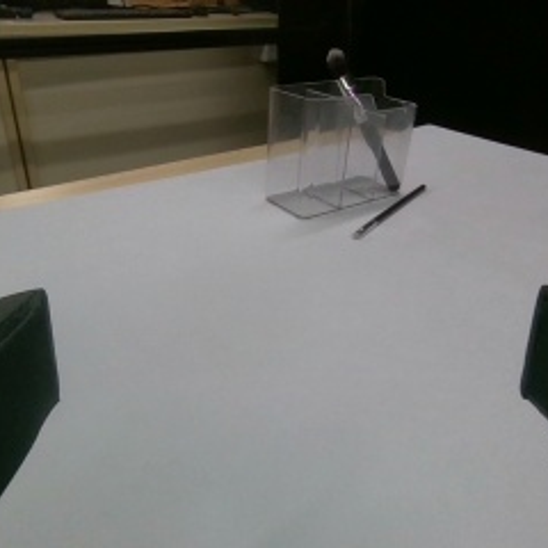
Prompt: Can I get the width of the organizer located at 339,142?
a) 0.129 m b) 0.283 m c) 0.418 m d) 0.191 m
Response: a) 0.129 m

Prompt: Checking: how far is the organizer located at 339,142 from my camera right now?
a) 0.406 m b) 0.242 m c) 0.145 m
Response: a) 0.406 m

